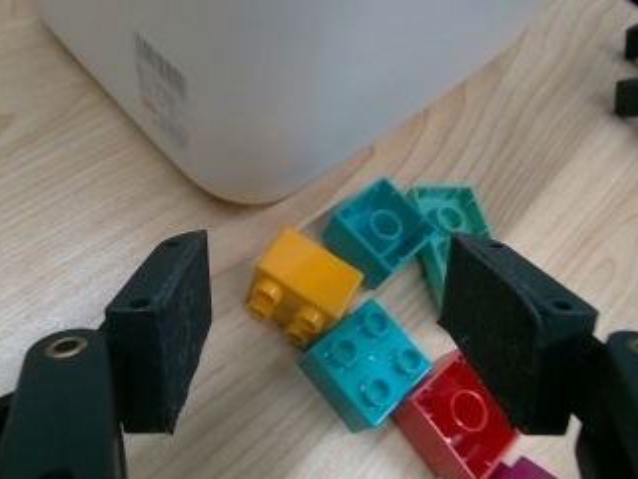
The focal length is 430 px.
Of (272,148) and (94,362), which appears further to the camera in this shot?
(272,148)

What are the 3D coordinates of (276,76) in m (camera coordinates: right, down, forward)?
(-0.011, -0.042, 0.112)

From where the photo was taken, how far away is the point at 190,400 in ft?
0.460

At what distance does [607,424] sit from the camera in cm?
6.6

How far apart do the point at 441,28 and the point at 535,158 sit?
13.0cm

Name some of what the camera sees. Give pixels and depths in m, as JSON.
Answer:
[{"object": "orange brick", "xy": [308, 280], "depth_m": 0.139}, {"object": "red brick", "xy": [455, 414], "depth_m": 0.150}, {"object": "teal brick", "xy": [365, 364], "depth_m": 0.145}]

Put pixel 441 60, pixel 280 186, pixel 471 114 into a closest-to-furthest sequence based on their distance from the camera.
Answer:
pixel 280 186 < pixel 441 60 < pixel 471 114

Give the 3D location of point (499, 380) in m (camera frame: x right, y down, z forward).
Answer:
(0.034, 0.026, 0.084)

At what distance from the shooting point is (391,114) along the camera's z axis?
18.9cm

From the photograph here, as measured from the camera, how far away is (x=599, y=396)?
6.9cm

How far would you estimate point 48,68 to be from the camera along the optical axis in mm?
187

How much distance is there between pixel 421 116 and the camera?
0.797 feet

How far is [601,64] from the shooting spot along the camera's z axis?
32.7 centimetres

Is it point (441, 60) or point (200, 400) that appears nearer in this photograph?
point (200, 400)

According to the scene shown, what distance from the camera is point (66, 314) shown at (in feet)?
0.463

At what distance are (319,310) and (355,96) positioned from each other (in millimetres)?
70

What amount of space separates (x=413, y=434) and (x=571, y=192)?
17.1 centimetres

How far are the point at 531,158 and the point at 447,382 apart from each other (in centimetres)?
15.7
